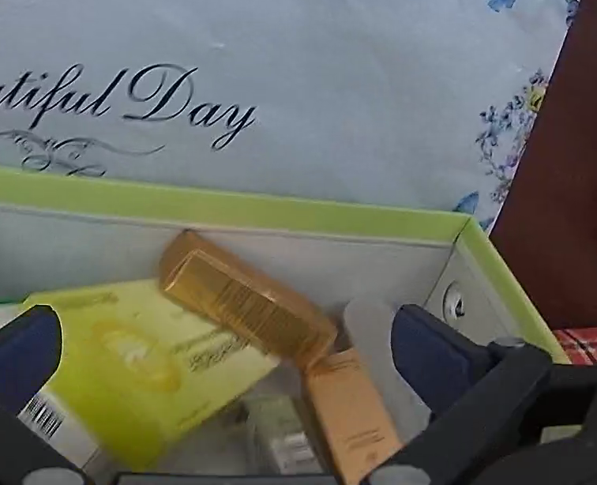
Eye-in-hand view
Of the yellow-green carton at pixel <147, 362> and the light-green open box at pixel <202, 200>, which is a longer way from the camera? light-green open box
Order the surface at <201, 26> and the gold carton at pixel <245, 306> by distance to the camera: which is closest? surface at <201, 26>
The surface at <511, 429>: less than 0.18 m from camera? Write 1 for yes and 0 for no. 1
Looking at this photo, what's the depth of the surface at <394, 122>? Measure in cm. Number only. 27.1
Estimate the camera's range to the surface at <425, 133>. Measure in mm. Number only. 278
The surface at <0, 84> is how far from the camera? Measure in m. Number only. 0.212
